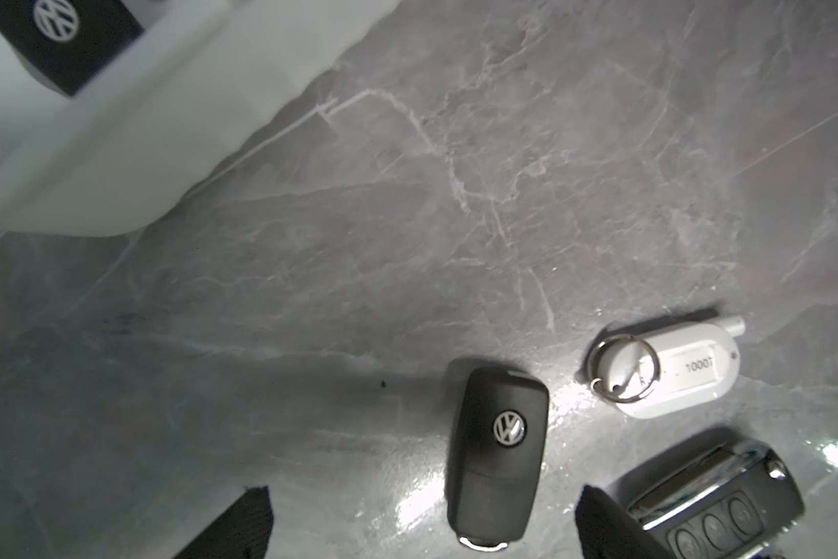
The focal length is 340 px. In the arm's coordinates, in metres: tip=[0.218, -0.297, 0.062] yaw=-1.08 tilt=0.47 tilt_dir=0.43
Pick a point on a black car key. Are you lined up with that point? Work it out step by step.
Black car key: pixel (494, 453)
Going straight down, the gripper lands at: (428, 435)
Offset right in the picture ~ 0.025 m
Offset up in the picture ~ -0.001 m
Picture right, in the arm's axes = (cos(yaw), sin(yaw)) = (cos(-1.08), sin(-1.08)) = (0.471, -0.882)
Picture up, in the arm's axes = (-sin(yaw), cos(yaw)) = (0.882, 0.471)
Move = offset right * picture right + offset up * picture up = 0.025 * (0.471, -0.882) + (-0.001) * (0.882, 0.471) = (0.011, -0.023) m
Target = tip + move = (0.218, -0.297) + (0.011, -0.023) = (0.229, -0.320) m
Distance to move = sqrt(0.011**2 + (-0.023)**2) = 0.025 m
Lined up (within 0.02 m)? 0.025 >= 0.02, so no
